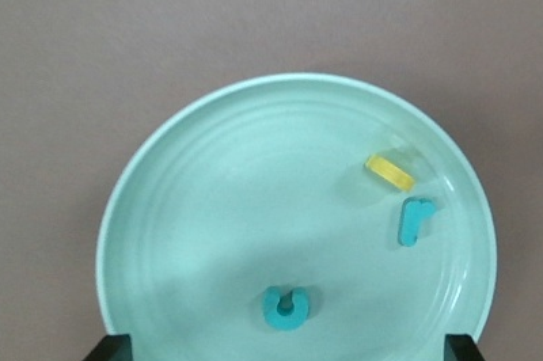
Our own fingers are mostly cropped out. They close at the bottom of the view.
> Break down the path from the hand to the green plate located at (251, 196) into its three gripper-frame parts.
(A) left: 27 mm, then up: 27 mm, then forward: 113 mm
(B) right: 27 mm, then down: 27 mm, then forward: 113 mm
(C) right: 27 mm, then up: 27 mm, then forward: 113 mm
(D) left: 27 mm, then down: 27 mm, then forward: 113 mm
(A)
